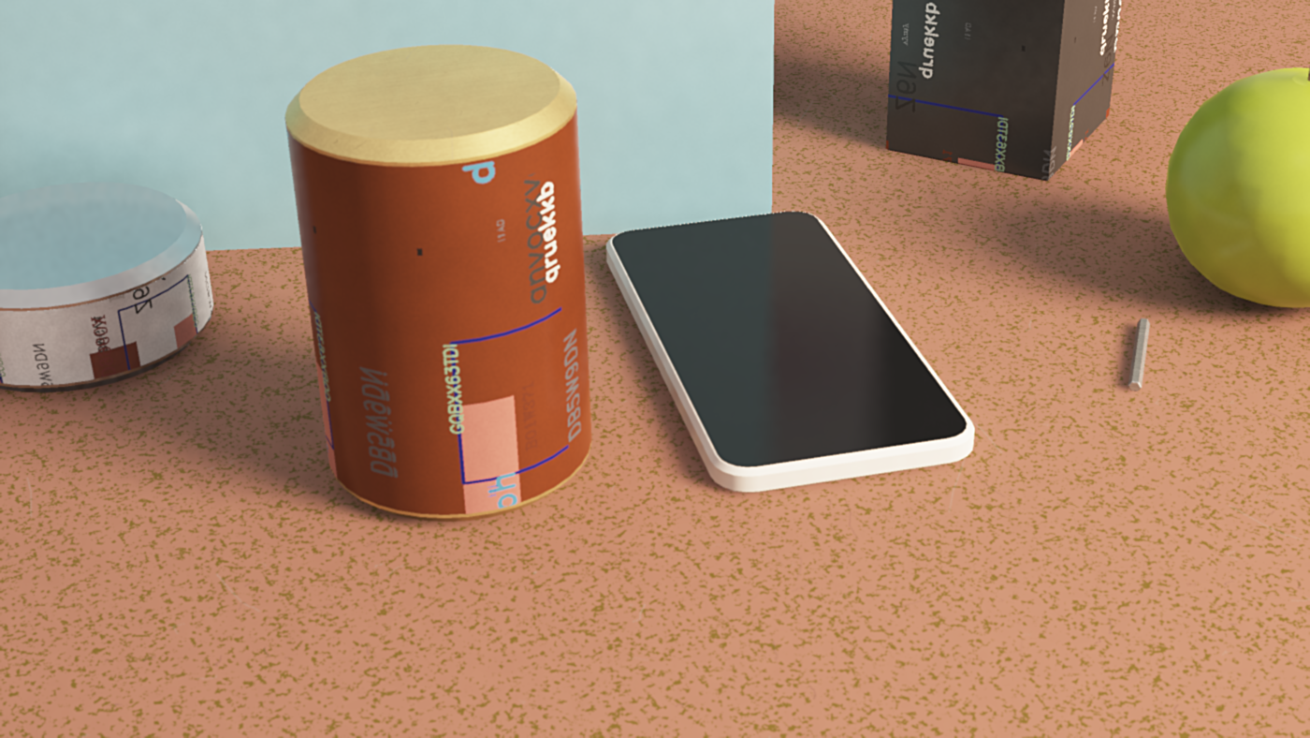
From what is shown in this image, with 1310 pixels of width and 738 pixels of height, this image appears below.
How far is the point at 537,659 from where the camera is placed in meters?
0.447

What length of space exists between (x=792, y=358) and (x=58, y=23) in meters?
0.263

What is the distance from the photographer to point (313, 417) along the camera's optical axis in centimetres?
54.7

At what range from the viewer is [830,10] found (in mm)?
849

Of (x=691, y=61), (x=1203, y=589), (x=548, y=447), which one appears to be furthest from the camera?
(x=691, y=61)

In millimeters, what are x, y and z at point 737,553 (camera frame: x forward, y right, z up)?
(484, 22, -48)

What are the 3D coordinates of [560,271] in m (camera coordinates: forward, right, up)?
(0.477, -0.024, 0.025)

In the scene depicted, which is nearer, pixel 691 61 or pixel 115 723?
pixel 115 723

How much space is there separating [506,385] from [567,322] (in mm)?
24

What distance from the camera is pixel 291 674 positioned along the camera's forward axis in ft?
1.457

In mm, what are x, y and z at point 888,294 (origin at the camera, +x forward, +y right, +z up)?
(607, 76, 24)

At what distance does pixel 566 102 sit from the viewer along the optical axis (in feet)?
1.538

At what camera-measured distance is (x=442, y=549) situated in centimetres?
48.8

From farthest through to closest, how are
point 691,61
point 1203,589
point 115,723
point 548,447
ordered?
point 691,61 > point 548,447 > point 1203,589 > point 115,723

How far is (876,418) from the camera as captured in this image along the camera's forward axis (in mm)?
524

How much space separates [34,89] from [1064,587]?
371 millimetres

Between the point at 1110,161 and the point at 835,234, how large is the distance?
12.2 centimetres

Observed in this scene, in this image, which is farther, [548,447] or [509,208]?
[548,447]

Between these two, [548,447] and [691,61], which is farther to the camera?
[691,61]

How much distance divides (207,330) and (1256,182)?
12.90 inches

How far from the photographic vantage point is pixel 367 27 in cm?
60.9

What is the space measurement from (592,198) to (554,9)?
69 mm

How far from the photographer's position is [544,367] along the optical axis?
0.483 m
